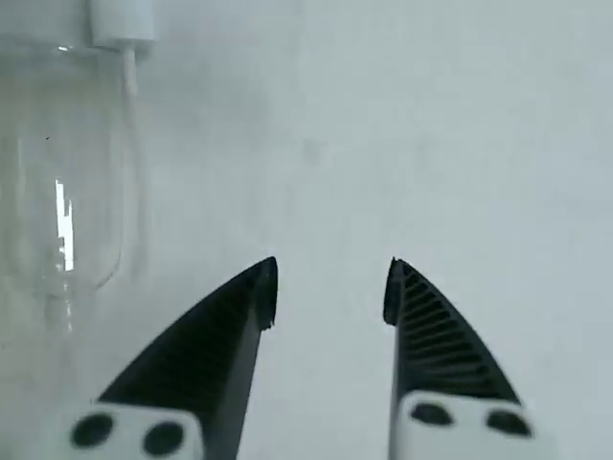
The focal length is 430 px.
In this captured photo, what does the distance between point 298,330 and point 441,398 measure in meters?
0.144

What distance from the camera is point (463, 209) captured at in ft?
0.692

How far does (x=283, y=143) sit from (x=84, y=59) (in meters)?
0.089

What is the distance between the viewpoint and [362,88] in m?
0.193

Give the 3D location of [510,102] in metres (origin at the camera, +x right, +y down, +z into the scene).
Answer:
(0.090, -0.059, 0.200)

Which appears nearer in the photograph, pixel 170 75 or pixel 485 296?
pixel 170 75

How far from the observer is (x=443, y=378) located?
0.292 feet

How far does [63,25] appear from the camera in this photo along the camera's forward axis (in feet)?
0.581

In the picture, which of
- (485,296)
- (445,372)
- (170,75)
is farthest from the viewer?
(485,296)

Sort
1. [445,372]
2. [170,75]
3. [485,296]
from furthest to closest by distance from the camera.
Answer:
[485,296]
[170,75]
[445,372]

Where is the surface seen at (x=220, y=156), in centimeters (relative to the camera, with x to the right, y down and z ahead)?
(-4.3, -3.3, 19.5)

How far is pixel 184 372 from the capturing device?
90mm

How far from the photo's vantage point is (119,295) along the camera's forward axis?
209 mm

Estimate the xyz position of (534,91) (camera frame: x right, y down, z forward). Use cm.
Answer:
(10.1, -6.4, 20.0)

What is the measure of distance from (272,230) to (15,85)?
0.407ft

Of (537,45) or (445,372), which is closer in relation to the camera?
(445,372)

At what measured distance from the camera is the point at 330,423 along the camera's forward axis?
237 millimetres

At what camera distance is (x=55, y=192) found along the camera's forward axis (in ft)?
0.635

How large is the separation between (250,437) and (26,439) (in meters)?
0.118

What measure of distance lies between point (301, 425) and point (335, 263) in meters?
0.094

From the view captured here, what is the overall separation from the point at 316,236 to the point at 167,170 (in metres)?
0.075

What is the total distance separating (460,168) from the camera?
0.206 metres

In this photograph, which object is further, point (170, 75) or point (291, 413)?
point (291, 413)
